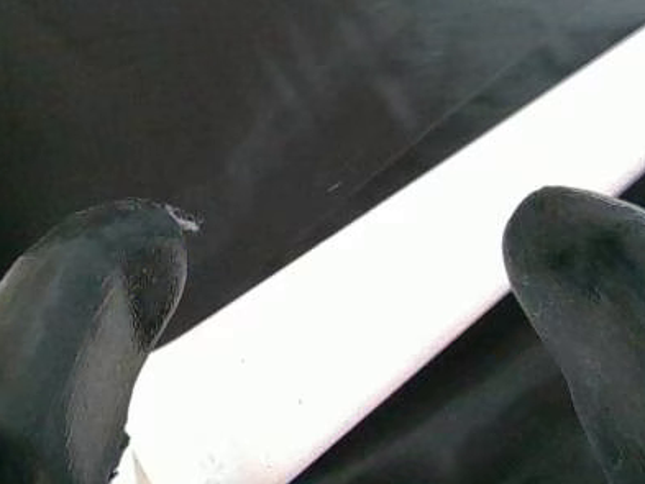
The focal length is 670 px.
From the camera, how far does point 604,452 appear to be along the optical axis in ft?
0.264

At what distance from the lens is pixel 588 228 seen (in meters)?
0.083

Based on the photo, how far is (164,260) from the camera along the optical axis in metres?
0.090

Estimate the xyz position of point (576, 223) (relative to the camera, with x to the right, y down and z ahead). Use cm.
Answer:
(3.2, -0.2, 8.6)

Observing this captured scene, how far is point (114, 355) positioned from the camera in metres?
0.073

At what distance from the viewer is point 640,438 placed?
7.4 cm

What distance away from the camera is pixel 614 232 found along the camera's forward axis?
0.079 metres

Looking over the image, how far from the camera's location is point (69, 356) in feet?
0.205

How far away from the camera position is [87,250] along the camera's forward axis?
0.241 ft

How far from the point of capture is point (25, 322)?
63mm
